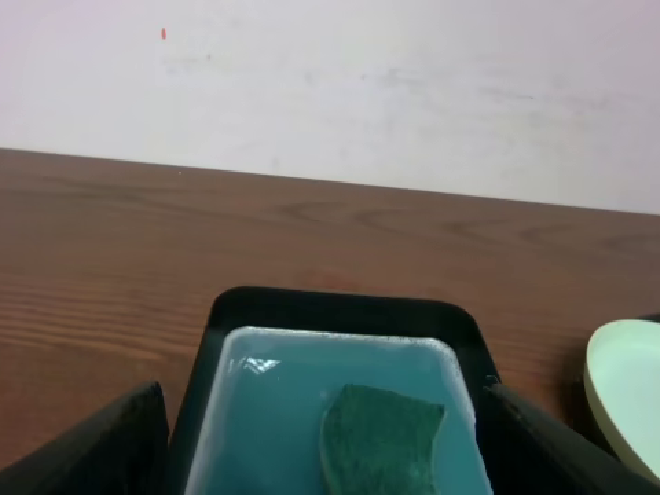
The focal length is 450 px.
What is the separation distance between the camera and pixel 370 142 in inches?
22.49

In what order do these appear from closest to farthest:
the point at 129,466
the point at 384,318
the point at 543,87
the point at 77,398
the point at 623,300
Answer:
the point at 129,466 → the point at 77,398 → the point at 384,318 → the point at 623,300 → the point at 543,87

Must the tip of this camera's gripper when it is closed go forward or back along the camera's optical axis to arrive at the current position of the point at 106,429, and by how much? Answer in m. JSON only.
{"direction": "back", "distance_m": 0.024}

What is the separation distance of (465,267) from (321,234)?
0.15m

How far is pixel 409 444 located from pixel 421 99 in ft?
1.38

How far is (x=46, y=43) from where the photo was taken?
1.705ft

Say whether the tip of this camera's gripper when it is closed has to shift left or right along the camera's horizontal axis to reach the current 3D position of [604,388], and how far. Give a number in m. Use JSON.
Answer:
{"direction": "right", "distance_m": 0.185}

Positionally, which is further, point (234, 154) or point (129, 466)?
point (234, 154)

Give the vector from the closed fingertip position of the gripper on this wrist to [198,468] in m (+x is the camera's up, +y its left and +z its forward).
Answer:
(-0.087, 0.069, 0.146)

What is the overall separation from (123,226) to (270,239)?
0.15m

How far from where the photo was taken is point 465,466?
26.1 cm

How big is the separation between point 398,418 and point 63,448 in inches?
8.49

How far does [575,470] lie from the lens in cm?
6.3

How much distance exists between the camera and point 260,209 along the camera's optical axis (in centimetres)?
51.7

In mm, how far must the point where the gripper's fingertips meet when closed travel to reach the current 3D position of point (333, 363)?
230

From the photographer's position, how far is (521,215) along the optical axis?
58.2 cm

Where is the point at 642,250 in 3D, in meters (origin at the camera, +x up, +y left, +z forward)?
(-0.004, -0.371, 0.531)

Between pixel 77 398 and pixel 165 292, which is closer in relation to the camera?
pixel 77 398

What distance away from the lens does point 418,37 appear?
50.7 cm

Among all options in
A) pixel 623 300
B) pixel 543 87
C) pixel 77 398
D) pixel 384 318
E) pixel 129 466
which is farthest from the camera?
pixel 543 87

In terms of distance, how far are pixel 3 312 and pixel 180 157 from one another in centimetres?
31.1

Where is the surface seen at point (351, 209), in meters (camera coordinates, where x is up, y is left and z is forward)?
(0.046, -0.025, 0.541)

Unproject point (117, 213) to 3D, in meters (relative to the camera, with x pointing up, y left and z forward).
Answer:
(0.036, 0.229, 0.476)

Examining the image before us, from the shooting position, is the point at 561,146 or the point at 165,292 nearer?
the point at 165,292

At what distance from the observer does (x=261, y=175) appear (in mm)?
598

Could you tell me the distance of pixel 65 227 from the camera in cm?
44.1

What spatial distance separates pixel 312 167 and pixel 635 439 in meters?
0.44
